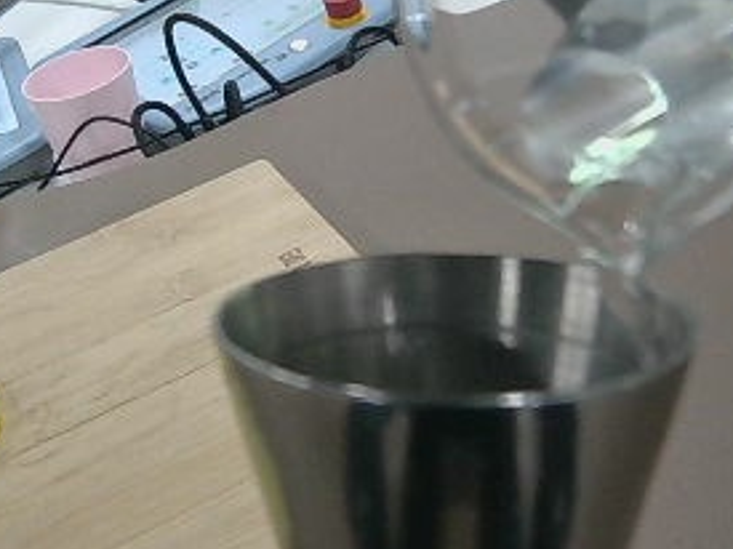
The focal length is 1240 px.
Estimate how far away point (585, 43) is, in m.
0.128
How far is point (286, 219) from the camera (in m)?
0.557
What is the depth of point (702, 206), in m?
0.131
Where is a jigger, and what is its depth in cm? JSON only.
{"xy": [457, 414], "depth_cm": 9.9}
